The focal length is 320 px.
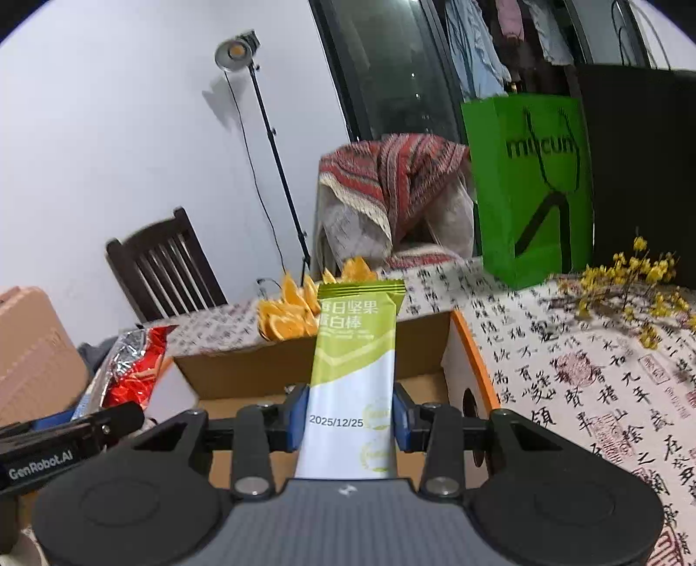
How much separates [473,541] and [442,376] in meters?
0.282

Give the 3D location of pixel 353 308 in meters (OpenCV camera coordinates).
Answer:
(0.002, -0.003, 0.171)

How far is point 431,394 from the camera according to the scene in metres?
0.295

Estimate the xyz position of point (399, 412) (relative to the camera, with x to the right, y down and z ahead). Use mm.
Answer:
(18, 35, 111)

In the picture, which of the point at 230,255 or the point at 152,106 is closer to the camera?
the point at 152,106

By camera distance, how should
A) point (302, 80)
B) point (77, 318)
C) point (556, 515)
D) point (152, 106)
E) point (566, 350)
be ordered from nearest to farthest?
point (556, 515) < point (566, 350) < point (77, 318) < point (152, 106) < point (302, 80)

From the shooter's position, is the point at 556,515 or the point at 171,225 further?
the point at 171,225

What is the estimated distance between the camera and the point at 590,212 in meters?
0.371

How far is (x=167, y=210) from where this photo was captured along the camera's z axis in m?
1.001

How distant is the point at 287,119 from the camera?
4.729ft

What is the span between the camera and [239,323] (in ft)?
1.833

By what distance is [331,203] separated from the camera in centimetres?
104.8

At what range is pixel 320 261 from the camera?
3.854 feet

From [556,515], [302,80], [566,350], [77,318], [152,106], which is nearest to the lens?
[556,515]

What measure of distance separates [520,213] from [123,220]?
101.8 centimetres

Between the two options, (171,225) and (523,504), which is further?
(171,225)

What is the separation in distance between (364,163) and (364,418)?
3.407 ft

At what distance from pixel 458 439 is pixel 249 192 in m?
1.835

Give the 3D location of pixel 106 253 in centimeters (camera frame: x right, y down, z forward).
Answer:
(-68.6, -17.1, 71.2)

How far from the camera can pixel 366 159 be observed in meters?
1.006

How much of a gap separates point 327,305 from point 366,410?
6.9 centimetres

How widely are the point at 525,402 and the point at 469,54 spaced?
250.2 cm

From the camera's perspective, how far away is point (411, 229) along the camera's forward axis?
3.489 feet
